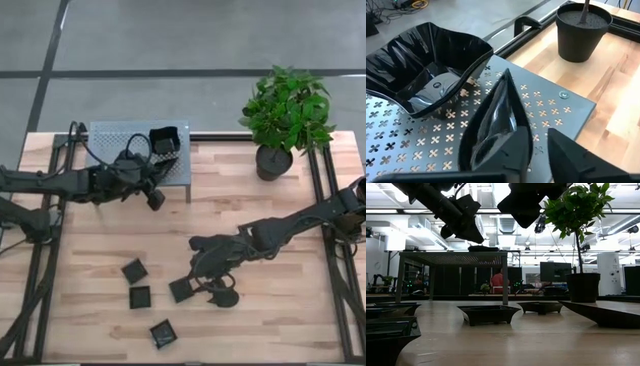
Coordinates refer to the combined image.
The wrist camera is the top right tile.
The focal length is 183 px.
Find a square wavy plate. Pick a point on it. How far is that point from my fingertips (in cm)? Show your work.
Where the fingertips would meet: pixel (539, 135), depth: about 11.0 cm
Square wavy plate: pixel (425, 63), depth: about 18.4 cm
Ahead = object depth - fingertip depth = 18.4 - 11.0 = 7.4 cm
Right of the fingertips: about -10.8 cm
Down from the fingertips: about -6.0 cm
Total distance = sqrt(ahead^2 + right^2 + down^2) = sqrt(7.4^2 + (-10.8)^2 + (-6.0)^2) = 14.4 cm
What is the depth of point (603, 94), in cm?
39.6
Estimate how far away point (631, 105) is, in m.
0.38
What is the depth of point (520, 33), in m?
0.53
